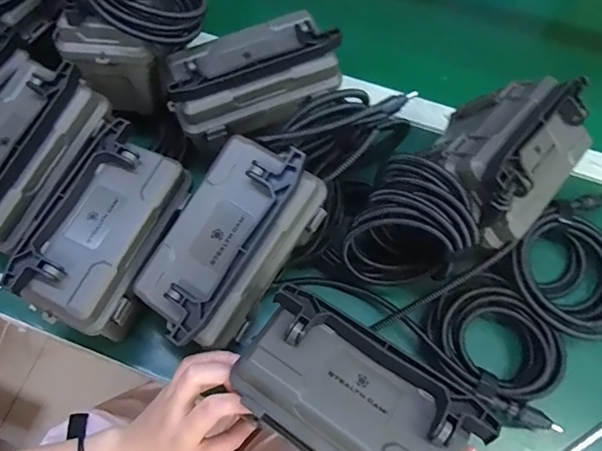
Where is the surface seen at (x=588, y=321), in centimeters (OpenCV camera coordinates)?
(28.6, 9.9, 53.7)

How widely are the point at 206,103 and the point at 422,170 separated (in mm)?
214

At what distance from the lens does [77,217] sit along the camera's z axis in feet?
1.310

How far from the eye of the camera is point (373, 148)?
0.582m

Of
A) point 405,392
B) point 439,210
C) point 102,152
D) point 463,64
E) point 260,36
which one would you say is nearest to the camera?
point 405,392

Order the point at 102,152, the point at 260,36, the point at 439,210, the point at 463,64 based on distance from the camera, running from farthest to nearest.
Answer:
1. the point at 463,64
2. the point at 260,36
3. the point at 439,210
4. the point at 102,152

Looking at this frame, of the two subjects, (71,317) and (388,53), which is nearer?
(71,317)

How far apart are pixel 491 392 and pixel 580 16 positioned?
893 mm

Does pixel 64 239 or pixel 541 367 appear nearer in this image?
pixel 64 239

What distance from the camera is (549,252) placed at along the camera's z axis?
0.583m

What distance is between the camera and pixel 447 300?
0.519 meters

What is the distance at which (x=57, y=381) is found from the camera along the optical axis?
1121 mm

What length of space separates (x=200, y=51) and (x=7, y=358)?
966 mm

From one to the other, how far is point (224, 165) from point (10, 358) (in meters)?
0.990

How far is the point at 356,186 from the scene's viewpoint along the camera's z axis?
1.764 ft

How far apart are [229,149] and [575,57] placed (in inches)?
25.11

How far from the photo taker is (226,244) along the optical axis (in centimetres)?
39.2

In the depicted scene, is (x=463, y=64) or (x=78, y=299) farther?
(x=463, y=64)

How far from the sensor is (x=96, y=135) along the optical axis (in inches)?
17.07

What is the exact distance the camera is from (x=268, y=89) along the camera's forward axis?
0.487 m

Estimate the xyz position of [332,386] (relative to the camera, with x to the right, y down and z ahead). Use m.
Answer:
(0.020, 0.118, 0.357)

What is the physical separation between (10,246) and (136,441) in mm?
206

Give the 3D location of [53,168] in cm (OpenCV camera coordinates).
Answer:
(-22.7, -5.3, 41.3)
